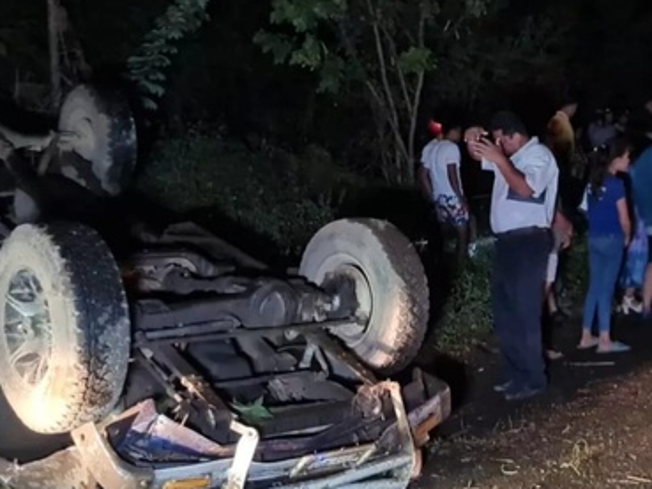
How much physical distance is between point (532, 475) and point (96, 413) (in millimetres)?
2187

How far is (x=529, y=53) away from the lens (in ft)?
40.9

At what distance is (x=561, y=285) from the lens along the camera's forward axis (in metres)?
9.90

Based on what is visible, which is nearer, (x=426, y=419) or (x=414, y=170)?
(x=426, y=419)

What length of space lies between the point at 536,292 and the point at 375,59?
222 inches

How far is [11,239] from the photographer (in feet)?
17.2

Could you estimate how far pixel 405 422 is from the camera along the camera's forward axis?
5377 millimetres

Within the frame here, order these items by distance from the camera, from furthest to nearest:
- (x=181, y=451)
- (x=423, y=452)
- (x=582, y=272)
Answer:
(x=582, y=272) → (x=423, y=452) → (x=181, y=451)

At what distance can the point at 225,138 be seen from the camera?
13.9 metres

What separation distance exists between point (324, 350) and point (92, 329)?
1.36 metres

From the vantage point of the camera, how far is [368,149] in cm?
1358

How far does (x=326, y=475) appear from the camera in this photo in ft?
17.1

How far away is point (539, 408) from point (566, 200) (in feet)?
12.7

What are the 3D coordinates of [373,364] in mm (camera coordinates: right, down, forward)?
(232, 584, 5928)

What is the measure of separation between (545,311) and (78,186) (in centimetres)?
362

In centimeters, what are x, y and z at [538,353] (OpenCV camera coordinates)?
(127, 66, 724)

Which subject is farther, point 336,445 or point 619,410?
point 619,410

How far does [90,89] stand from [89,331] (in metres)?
3.17

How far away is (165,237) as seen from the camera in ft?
22.3

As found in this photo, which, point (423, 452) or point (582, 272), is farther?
point (582, 272)

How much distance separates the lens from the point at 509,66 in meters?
12.4

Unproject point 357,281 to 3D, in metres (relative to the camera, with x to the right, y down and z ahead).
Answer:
(0.16, 0.18, 6.07)

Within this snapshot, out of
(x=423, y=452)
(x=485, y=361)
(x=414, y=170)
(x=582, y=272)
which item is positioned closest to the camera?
(x=423, y=452)
